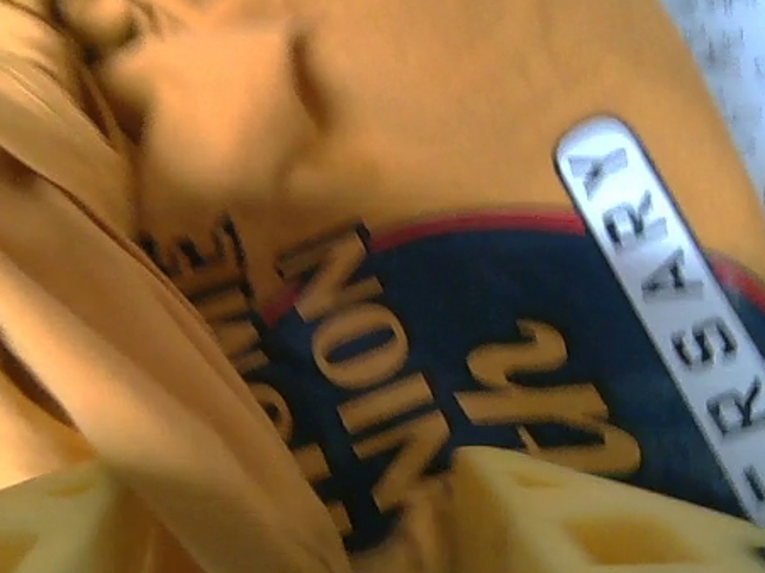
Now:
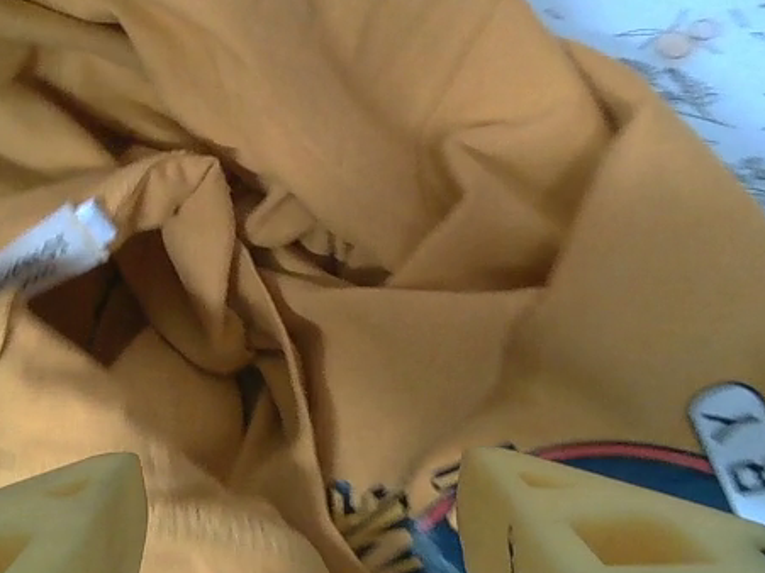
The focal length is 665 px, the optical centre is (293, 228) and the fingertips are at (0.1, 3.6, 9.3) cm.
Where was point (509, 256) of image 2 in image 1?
[306, 2]
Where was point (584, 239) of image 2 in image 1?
out of view
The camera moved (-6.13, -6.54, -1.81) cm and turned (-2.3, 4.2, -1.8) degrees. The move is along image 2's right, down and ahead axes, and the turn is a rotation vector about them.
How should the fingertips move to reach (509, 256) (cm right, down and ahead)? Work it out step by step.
In image 1: (306, 2)
Lens distortion: small
With the camera's turn undone = (306, 2) rotated by (2.3, -4.2, 1.8) degrees = (265, -29)
Disparity in y = -29 - 256 = -285 px
Pixels from centre = -29 - 228 = -257 px
Depth = (focal length * move down - pixels from centre * move ahead) / disparity = (665 * (-6.54) - (-257) * (-1.81)) / (-285) = (-4349.1 - 465.17) / (-285) = -4814.27 / (-285) = 16.9 cm
Right of the camera = (x - centre x) * depth / focal length = (509 - 293) * 16.9 / 665 = 5.5 cm
Down from the camera = (y - centre y) * depth / focal length = (256 - 228) * 16.9 / 665 = 0.7 cm
Offset = (right, down, depth) - fingertips = (5.5, 0.7, 16.9) - (0.1, 3.6, 9.3) = (5.4, -2.9, 7.6) cm
Between the fingers? no
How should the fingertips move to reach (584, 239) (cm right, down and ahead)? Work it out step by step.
In image 1: out of view, so can't triangulate
Depth ≈ 16.0 cm
Right of the camera = (x - centre x) * depth / focal length = (584 - 293) * 16.0 / 665 = 7.0 cm
Down from the camera = (y - centre y) * depth / focal length = (239 - 228) * 16.0 / 665 = 0.3 cm
Offset = (right, down, depth) - fingertips = (7.0, 0.3, 16.0) - (0.1, 3.6, 9.3) = (6.9, -3.3, 6.7) cm
Between the fingers? no
